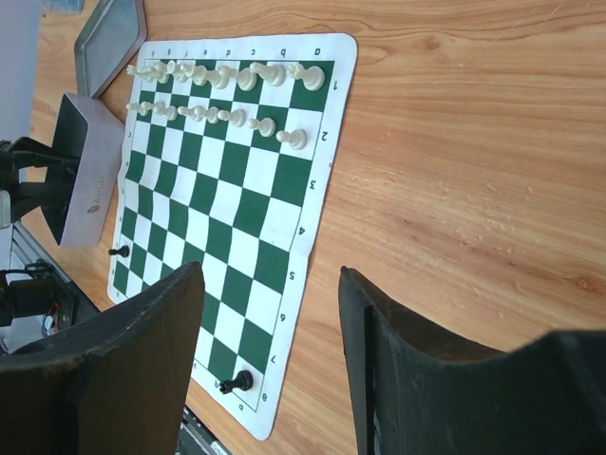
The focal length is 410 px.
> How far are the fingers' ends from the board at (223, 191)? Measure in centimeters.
24.9
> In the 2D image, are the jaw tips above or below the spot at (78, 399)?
above
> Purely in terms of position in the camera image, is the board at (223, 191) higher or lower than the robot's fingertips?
higher
